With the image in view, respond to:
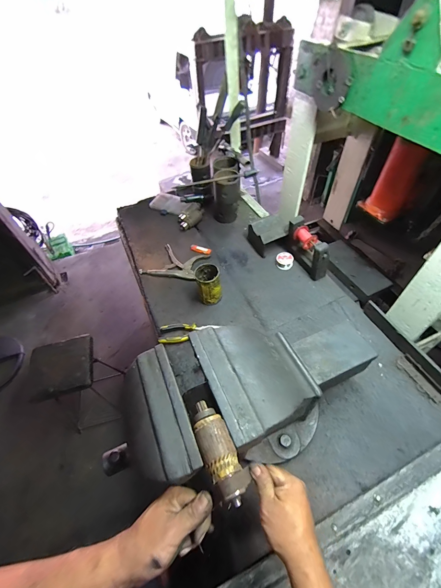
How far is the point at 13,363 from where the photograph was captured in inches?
66.33

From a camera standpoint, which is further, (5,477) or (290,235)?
(5,477)

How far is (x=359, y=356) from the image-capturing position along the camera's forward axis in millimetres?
564

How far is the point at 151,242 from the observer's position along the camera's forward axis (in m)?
1.062

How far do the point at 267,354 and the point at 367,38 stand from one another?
34.99 inches

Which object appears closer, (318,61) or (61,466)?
(318,61)

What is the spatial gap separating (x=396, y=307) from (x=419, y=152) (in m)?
0.443

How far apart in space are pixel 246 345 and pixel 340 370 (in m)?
0.212

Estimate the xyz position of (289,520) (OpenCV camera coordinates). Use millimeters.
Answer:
(93, 305, 364)

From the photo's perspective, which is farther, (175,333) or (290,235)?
(290,235)

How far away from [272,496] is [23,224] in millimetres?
2580

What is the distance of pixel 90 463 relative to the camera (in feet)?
4.474

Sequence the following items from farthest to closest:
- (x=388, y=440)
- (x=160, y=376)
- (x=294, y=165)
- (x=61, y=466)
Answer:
(x=61, y=466), (x=294, y=165), (x=388, y=440), (x=160, y=376)

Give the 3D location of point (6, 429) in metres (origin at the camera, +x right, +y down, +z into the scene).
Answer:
(-1.133, 0.719, 1.429)

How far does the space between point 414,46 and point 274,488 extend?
84.9cm

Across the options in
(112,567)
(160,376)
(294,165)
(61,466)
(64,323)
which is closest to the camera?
(112,567)

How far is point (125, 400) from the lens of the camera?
467mm

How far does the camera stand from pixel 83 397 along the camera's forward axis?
145.2 centimetres

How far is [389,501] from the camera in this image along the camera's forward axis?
0.512 meters

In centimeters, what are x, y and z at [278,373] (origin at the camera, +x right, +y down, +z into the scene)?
(10.0, 13.8, 46.6)

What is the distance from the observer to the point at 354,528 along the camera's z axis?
19.29 inches

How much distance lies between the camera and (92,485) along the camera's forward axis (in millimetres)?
1347

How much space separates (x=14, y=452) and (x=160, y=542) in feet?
5.103
